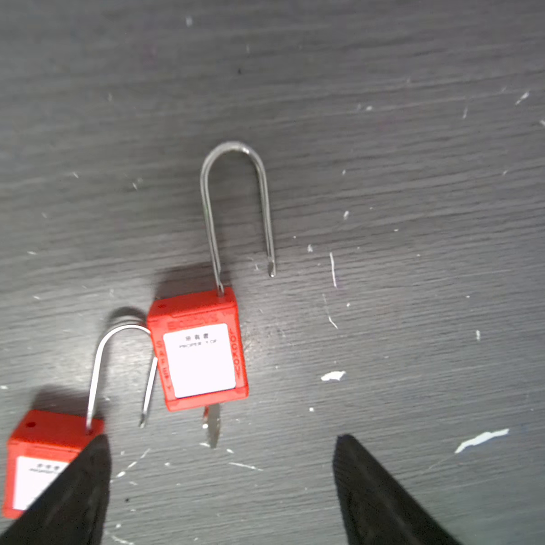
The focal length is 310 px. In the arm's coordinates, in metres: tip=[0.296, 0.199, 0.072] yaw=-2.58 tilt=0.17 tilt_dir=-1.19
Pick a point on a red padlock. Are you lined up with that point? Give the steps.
Red padlock: at (191, 322)
Where the gripper would land: (220, 365)
Offset right in the picture ≈ -0.012 m
Offset up in the picture ≈ 0.020 m
Picture right, in the arm's axes = (cos(yaw), sin(yaw)) = (cos(-2.58), sin(-2.58)) = (-0.846, -0.533)
Picture up, in the arm's axes = (-sin(yaw), cos(yaw)) = (0.533, -0.846)
Move = offset right × picture right + offset up × picture up = -0.012 × (-0.846, -0.533) + 0.020 × (0.533, -0.846) = (0.021, -0.011) m
New position = tip + move = (0.296, 0.199) + (0.021, -0.011) = (0.317, 0.188) m
Distance to move = √(0.021² + (-0.011)²) = 0.024 m
Lined up (within 0.02 m)? 0.024 ≥ 0.02, so no
